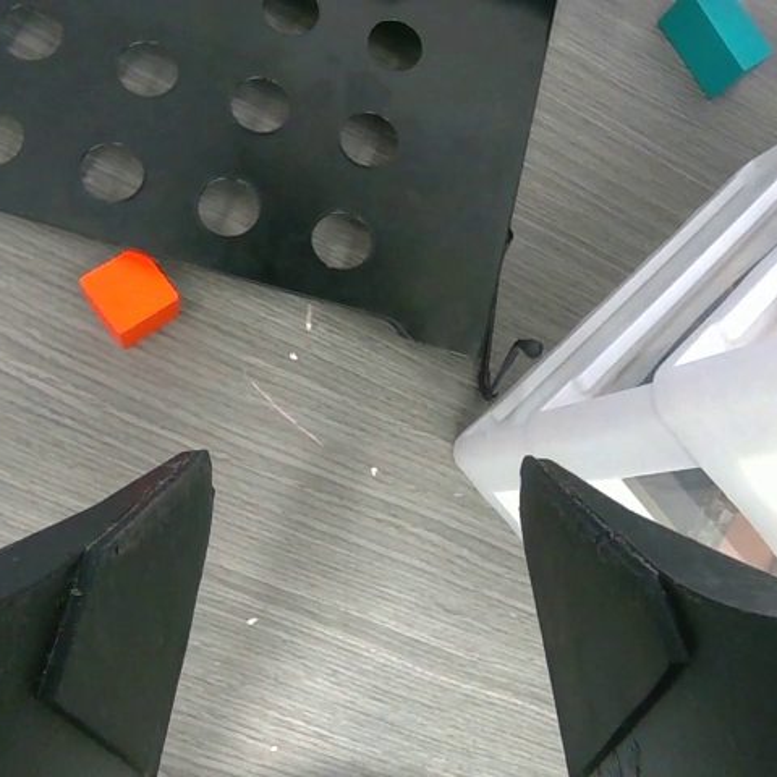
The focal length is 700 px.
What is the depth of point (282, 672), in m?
0.26
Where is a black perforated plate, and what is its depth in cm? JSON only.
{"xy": [175, 146], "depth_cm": 25.7}
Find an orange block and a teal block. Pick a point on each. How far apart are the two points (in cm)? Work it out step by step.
Orange block: at (130, 295), depth ≈ 24.3 cm
Teal block: at (713, 38), depth ≈ 34.2 cm
Gap across the image ≈ 28.9 cm
Depth gap = 34.2 - 24.3 = 9.9 cm
Distance = √(gap across the image² + depth gap²) = √(28.9² + 9.9²) = 30.5 cm
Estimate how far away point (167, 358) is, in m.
0.27
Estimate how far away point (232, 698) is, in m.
0.25
